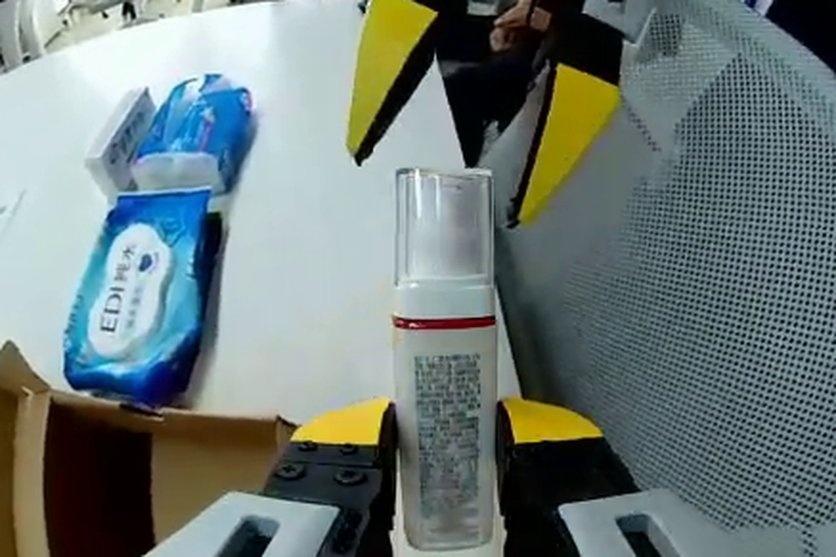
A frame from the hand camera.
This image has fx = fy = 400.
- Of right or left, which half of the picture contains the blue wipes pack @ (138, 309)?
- left
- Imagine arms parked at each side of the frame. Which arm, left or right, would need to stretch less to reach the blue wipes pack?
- left
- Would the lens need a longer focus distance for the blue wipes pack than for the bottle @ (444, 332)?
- yes
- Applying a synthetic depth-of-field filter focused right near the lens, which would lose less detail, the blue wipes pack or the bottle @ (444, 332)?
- the bottle
